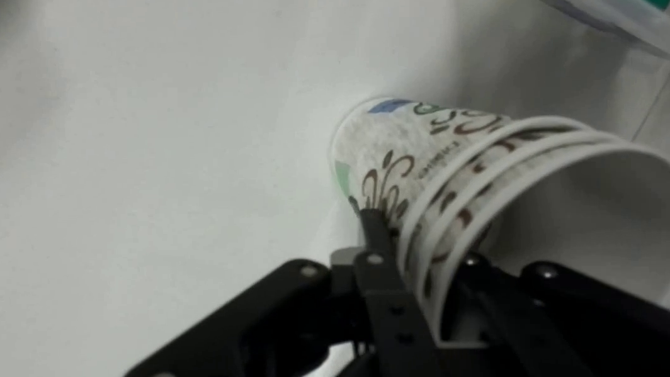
Depth reading at point (565,143) in millimeters?
Around 137 millimetres
Say the depth of the nested cups @ (409,156). Answer in millimeters.
Around 171 millimetres
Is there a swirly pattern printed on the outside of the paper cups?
Yes, brown and green swirls.
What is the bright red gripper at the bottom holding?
The gripper is black, not red, and it is at the stacked paper cups.
Tell which is farther away: point (25,199) or point (611,192).
Point (25,199)
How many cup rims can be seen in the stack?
Three
